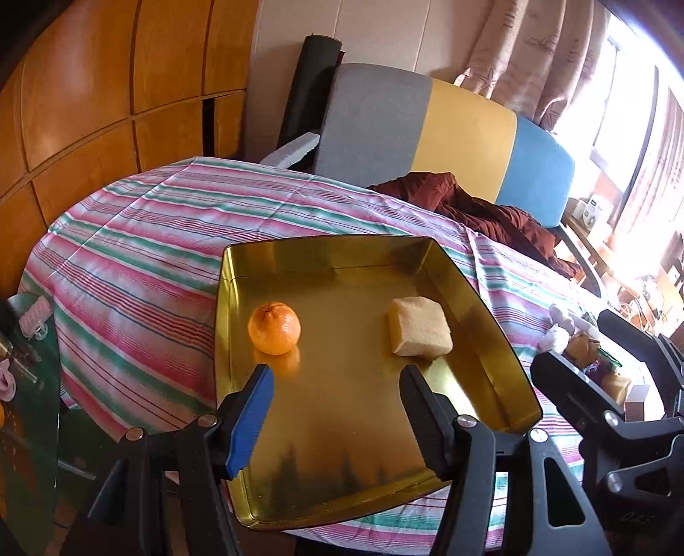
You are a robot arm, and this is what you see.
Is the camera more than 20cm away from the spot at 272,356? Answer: Yes
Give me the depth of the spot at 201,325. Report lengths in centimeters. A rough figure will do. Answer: Roughly 26cm
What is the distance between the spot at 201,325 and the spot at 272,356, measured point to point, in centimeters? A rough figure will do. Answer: Roughly 9cm
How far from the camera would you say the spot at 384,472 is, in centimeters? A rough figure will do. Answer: Roughly 19cm
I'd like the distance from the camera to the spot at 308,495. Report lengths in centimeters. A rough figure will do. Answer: Roughly 17cm
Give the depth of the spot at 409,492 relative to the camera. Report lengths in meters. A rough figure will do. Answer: Roughly 0.15m
